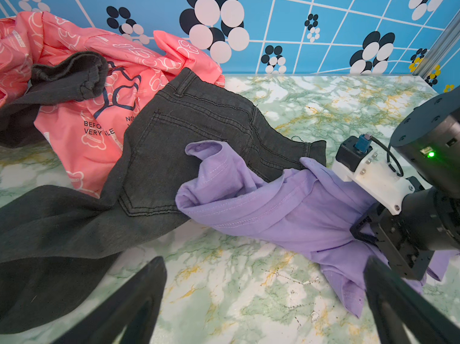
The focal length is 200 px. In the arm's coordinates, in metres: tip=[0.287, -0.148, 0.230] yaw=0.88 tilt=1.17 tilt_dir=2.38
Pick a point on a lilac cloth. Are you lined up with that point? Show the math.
Lilac cloth: pixel (300, 211)
Spot straight below the gripper: (230, 311)
Gap right in the picture ≈ 0.087 m
Gap up in the picture ≈ 0.104 m
Picture right, in the arm's axes = (cos(yaw), sin(yaw)) = (cos(0.88), sin(0.88)) = (0.637, 0.771)
Picture up, in the arm's axes = (-sin(yaw), cos(yaw)) = (-0.771, 0.637)
Move = gap right × picture right + gap up × picture up = 0.087 × (0.637, 0.771) + 0.104 × (-0.771, 0.637) = (-0.025, 0.133) m
New position = tip + move = (0.287, -0.148) + (-0.025, 0.133) = (0.262, -0.015) m
Distance to move = √((-0.025)² + 0.133²) = 0.135 m
Lined up (within 0.02 m)? 0.135 ≥ 0.02, so no
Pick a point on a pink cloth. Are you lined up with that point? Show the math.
Pink cloth: pixel (83, 127)
Spot straight below the gripper: (230, 311)
Gap right in the picture ≈ -0.234 m
Gap up in the picture ≈ 0.195 m
Picture right, in the arm's axes = (cos(yaw), sin(yaw)) = (cos(0.88), sin(0.88)) = (0.637, 0.771)
Picture up, in the arm's axes = (-sin(yaw), cos(yaw)) = (-0.771, 0.637)
Move = gap right × picture right + gap up × picture up = -0.234 × (0.637, 0.771) + 0.195 × (-0.771, 0.637) = (-0.299, -0.056) m
New position = tip + move = (0.287, -0.148) + (-0.299, -0.056) = (-0.012, -0.204) m
Distance to move = √((-0.299)² + (-0.056)²) = 0.304 m
Lined up (within 0.02 m)? 0.304 ≥ 0.02, so no
